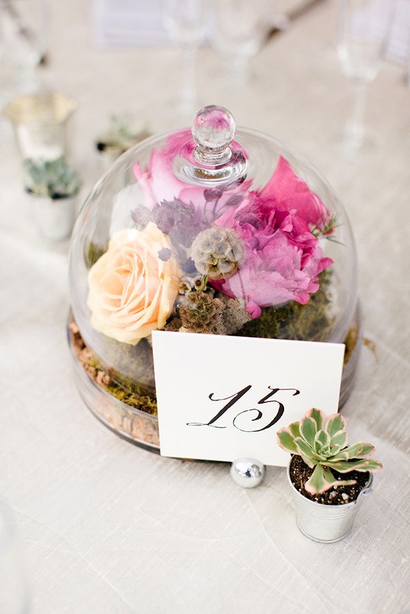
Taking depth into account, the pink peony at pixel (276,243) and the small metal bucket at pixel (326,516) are 17.8 centimeters apart.
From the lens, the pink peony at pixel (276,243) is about 69.4 centimeters away.
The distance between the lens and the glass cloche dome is 68.5 centimeters.
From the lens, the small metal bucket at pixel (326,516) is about 66.9 centimeters away.
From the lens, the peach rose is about 70.4 centimeters away.
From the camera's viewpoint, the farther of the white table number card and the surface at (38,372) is the surface at (38,372).
